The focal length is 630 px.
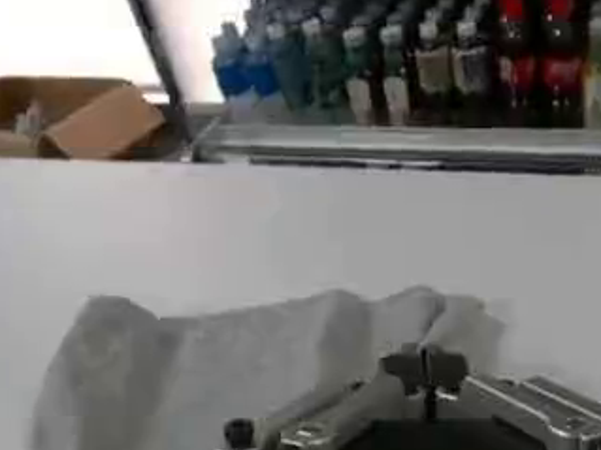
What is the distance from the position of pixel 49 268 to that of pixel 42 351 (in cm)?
6.4

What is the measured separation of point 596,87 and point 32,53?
222.5 cm

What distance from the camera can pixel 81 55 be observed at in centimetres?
245.1

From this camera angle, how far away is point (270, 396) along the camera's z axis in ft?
0.759

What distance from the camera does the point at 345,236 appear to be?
0.295 metres

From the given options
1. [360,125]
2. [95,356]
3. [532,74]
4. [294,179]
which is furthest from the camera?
[360,125]

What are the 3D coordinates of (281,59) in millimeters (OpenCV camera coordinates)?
(-31, -313, 1209)

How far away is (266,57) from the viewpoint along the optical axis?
1.235 metres

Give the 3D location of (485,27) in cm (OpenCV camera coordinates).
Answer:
(31.4, -33.7, 102.9)

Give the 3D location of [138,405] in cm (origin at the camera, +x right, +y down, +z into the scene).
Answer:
(-5.9, 6.7, 24.5)

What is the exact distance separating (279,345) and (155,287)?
8.1 cm

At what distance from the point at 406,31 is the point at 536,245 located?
927 millimetres

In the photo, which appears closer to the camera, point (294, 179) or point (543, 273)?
point (543, 273)

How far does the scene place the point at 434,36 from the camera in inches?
41.33

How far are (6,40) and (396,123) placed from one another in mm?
1967

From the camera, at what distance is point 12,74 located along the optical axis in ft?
8.817

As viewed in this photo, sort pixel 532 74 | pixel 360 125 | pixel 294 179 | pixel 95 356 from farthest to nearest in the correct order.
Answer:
pixel 360 125 → pixel 532 74 → pixel 294 179 → pixel 95 356

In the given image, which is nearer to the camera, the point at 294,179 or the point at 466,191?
the point at 466,191

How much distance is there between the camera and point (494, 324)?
0.225 m

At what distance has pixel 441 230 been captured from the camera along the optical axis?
0.910 feet

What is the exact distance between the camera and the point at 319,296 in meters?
0.266

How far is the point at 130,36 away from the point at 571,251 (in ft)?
7.360

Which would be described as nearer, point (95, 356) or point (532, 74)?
point (95, 356)
